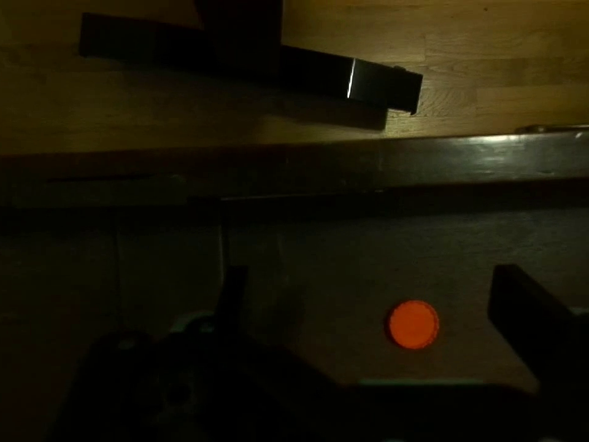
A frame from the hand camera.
<question>Say whether the drawer at (x=446, y=161) sits closer to the lens than the red token at (x=414, y=323) does.</question>
<answer>yes</answer>
<question>camera to the point at (x=331, y=24) distance pls
(in mm) Tell me briefly.</question>
<answer>About 858 mm.</answer>
<question>what is distance of the point at (x=97, y=147) to the camera
(in mm) Tell me briefly.</question>
<answer>Looks like 930 mm.</answer>
<question>How far from the camera would you say the point at (x=370, y=333) is (mm)? Tell me briefly.</question>
<answer>Its depth is about 301 mm.</answer>
<question>Of the point at (x=365, y=70) and the point at (x=390, y=207), which is a longer way from the camera? Tell me briefly.</question>
<answer>The point at (x=365, y=70), I'd say.</answer>
<question>How far off is the point at (x=526, y=283) from whoever took this picture (mm)? Tell me briefly.</question>
<answer>141 mm, roughly.</answer>
<question>distance camera the point at (x=32, y=201)
(in mm) Tell me briefly.</question>
<answer>Approximately 203 mm.</answer>
